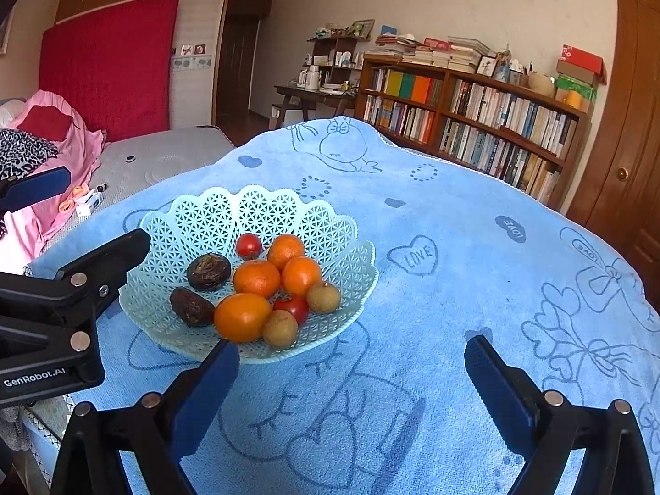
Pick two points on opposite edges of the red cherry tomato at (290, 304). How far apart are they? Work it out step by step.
Physical size ≈ 2.6 cm
Endpoints: (279, 297), (307, 315)
Apparent size = √((307 − 279)² + (315 − 297)²) = 33 px
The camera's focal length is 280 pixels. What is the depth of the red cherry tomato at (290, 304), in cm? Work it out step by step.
Depth = focal length × physical size / apparent size = 280 × 2.6 / 33 = 22.1 cm
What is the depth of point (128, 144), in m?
1.598
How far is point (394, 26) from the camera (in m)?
1.704
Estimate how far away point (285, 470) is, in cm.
13.1
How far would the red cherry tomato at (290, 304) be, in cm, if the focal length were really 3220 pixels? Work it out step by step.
Depth = focal length × physical size / apparent size = 3220 × 2.6 / 33 = 253.7 cm
